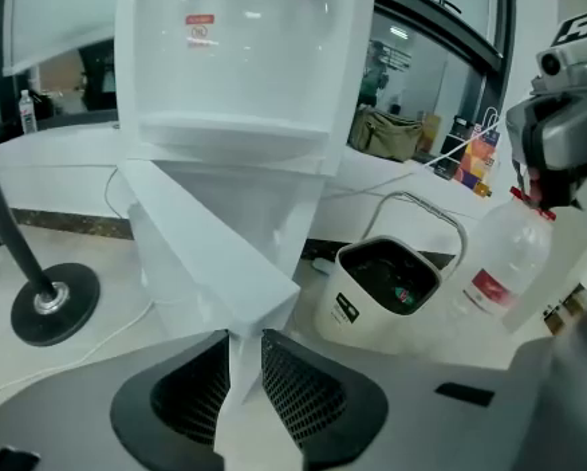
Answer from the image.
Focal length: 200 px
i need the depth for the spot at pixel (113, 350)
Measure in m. 0.305 m.
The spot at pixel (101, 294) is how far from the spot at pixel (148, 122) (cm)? 51.6 cm.
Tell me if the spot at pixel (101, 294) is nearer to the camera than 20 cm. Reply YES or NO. NO.
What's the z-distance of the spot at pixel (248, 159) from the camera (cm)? 23.9 cm.
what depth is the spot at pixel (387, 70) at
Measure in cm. 83.1 cm.
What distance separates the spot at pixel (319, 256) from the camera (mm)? 761 mm.
